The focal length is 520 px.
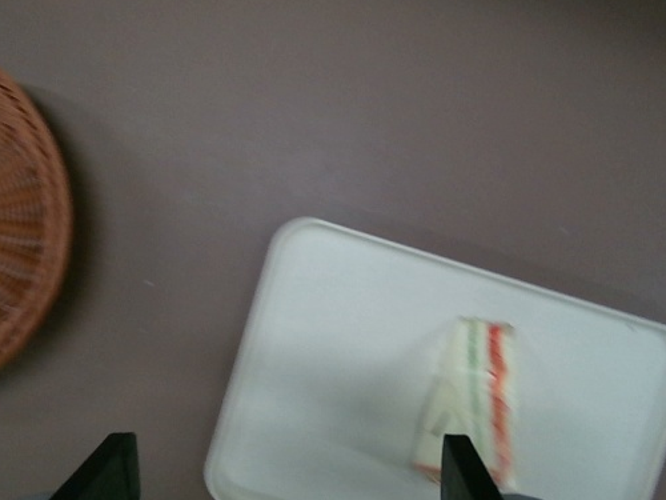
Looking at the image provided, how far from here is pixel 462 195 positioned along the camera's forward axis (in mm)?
454

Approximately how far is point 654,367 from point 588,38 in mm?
292

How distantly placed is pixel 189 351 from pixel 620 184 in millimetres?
404

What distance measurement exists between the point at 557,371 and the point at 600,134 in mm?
210

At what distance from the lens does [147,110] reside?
459 mm

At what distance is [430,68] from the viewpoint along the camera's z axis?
0.458 metres

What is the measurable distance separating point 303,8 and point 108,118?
0.196m

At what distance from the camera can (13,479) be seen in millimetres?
450

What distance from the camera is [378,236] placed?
0.454 meters

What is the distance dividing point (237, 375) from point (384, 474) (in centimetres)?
15.5

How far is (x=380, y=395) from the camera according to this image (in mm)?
447

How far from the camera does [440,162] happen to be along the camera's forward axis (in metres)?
0.455

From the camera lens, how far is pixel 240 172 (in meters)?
0.457

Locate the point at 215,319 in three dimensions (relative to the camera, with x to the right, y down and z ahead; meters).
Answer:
(-0.104, 0.061, 0.453)

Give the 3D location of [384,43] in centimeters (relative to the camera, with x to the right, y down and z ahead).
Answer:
(4.5, -18.0, 45.9)

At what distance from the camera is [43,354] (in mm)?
452

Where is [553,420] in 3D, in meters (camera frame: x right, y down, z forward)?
(0.192, 0.149, 0.442)

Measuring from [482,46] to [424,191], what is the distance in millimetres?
136
